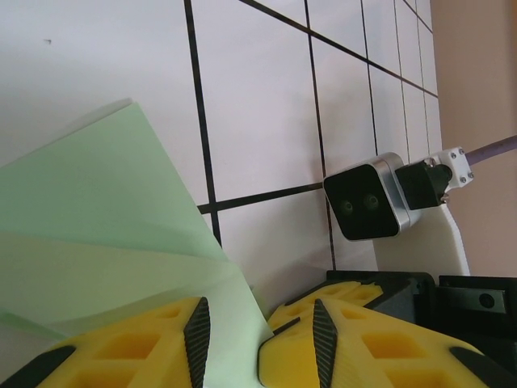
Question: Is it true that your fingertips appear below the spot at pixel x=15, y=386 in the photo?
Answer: No.

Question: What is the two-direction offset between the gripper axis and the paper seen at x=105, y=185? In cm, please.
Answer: You'd move 5 cm left and 3 cm up.

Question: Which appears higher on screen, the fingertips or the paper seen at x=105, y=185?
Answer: In the shot, the paper seen at x=105, y=185 appears higher than the fingertips.

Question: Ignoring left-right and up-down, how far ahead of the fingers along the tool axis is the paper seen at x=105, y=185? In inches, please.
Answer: Still 1 in.

